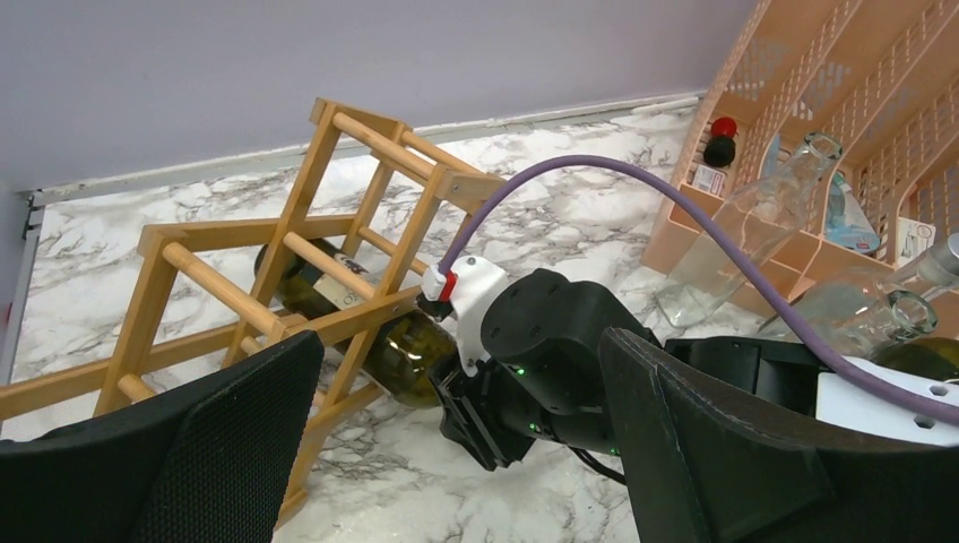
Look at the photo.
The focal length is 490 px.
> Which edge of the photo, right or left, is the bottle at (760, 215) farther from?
left
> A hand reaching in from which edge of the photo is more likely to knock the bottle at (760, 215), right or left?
right
